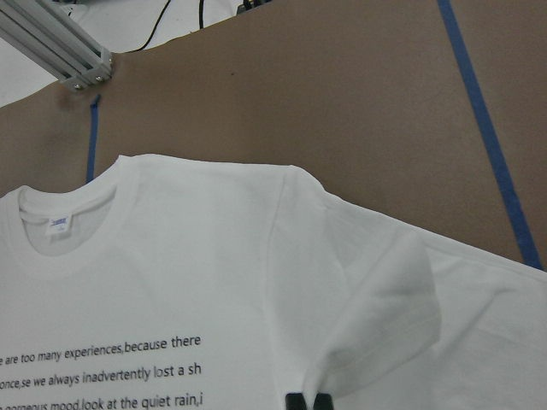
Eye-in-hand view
Quick one: depth of point column 52, row 66? Reply in plain English.
I'd say 0.464 meters.
I need to know: is point column 465, row 250 nearer the camera than point column 338, row 28 is? Yes or no?
yes
Less than 0.58 meters between the lens and point column 209, row 147? Yes or no?
yes
